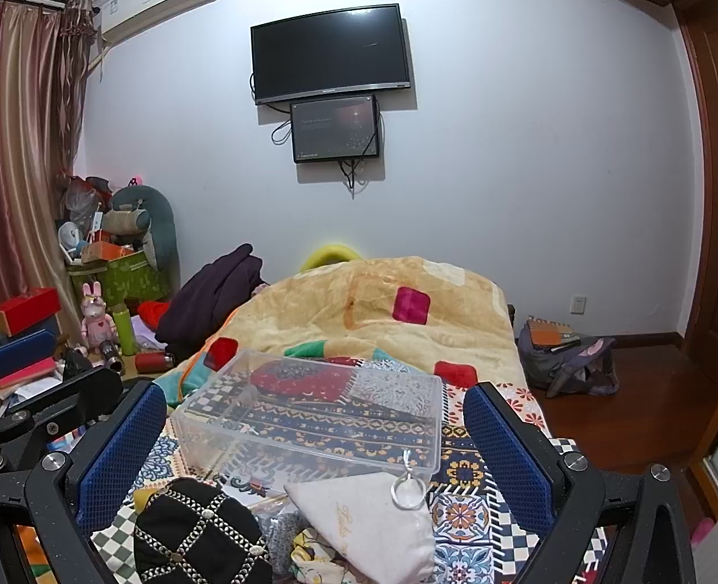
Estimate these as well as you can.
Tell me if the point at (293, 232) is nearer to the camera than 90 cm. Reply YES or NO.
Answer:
NO.
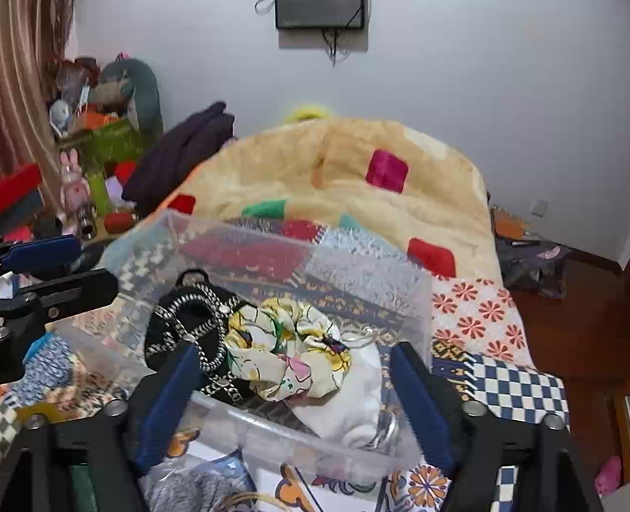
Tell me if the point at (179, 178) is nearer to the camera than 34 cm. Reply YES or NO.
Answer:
NO.
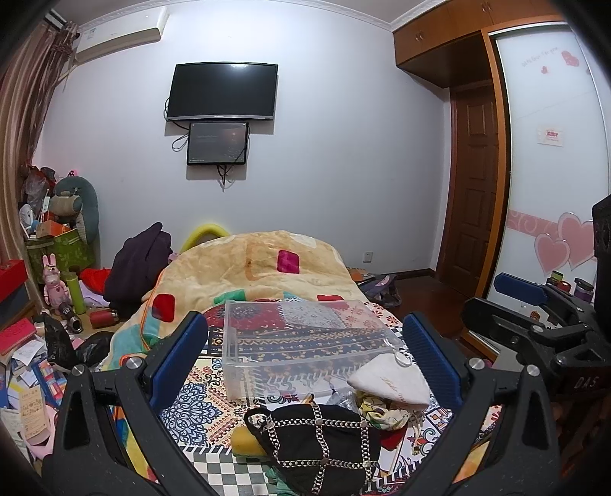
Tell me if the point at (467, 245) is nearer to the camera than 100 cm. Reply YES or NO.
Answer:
NO.
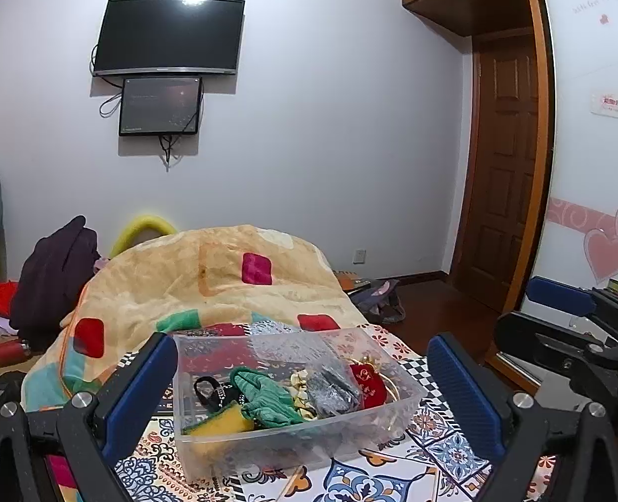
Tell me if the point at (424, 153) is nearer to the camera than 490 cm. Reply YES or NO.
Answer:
YES.
